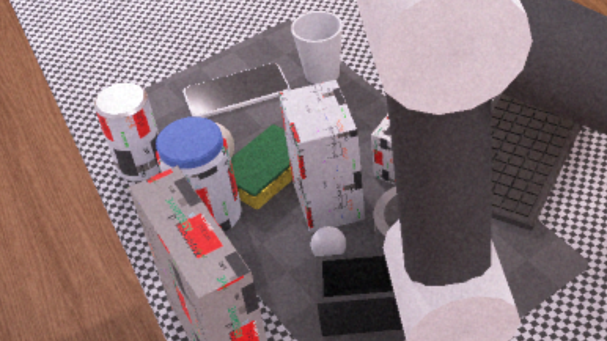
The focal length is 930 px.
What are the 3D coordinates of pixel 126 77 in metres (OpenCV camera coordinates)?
(-0.263, -0.139, 1.423)

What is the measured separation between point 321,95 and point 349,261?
203 millimetres

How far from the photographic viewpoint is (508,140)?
122.3cm

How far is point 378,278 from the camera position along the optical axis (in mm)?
1083

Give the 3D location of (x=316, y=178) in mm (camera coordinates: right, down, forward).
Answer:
(16, 9, 1103)

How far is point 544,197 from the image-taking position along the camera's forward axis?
45.35 inches

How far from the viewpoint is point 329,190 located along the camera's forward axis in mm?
1123

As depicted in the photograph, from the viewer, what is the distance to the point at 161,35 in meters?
1.49

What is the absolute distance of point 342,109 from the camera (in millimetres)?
1090

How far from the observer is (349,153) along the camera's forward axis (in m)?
1.09

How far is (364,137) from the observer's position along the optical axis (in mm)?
1280

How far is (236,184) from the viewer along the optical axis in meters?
1.20

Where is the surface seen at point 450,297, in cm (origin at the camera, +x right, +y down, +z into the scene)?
(12.4, 10.8, 77.7)

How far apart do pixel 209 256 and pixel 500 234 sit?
0.41 meters

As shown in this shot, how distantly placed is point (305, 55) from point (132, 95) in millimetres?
260
